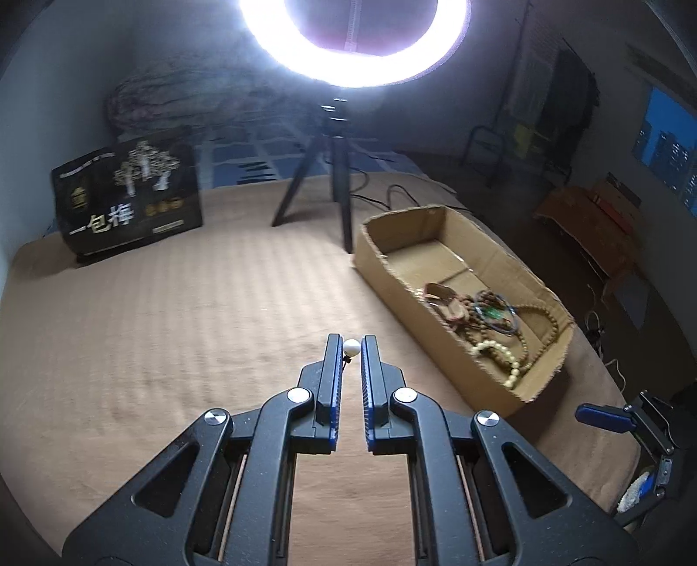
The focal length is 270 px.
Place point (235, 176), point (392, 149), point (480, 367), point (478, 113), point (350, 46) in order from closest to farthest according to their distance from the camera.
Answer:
point (480, 367) → point (350, 46) → point (235, 176) → point (392, 149) → point (478, 113)

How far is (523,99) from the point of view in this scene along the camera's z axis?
128.2 cm

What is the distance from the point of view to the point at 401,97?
143.2cm

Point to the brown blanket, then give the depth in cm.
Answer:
(174, 305), 25.4 cm

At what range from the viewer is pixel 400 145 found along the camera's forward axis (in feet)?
5.586

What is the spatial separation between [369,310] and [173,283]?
0.237 metres

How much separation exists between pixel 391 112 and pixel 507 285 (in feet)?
5.211

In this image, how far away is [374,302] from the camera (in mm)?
305

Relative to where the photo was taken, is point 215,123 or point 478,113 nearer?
point 215,123

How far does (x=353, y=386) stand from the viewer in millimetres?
229

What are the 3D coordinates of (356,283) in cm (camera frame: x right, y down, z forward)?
(0.9, 1.1, 32.3)

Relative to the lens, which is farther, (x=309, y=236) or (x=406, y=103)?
(x=406, y=103)

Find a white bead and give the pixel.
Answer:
(351, 347)

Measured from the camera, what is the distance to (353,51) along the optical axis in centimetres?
22.6

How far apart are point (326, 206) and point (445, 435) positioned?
41.7 centimetres

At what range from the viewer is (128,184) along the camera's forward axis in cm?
25.3

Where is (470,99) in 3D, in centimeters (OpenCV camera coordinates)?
(82.6, -119.9, 140.8)

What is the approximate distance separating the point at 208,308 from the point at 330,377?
0.737 ft

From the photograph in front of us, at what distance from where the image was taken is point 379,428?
72 millimetres
